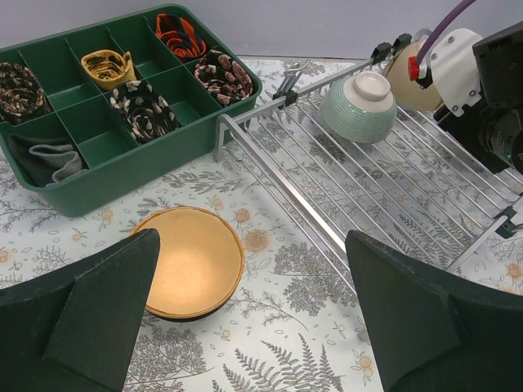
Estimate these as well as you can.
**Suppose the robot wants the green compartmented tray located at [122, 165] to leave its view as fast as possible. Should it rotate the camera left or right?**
right

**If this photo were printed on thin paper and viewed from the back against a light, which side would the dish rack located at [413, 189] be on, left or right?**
left

